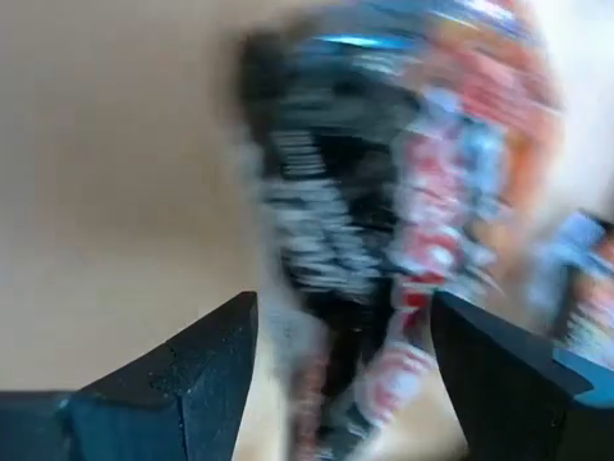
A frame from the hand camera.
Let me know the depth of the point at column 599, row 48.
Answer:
206 mm
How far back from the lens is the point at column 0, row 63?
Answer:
83 mm
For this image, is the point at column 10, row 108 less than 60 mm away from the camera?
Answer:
no
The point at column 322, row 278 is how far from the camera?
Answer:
110 mm
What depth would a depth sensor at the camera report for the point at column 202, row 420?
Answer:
67 mm
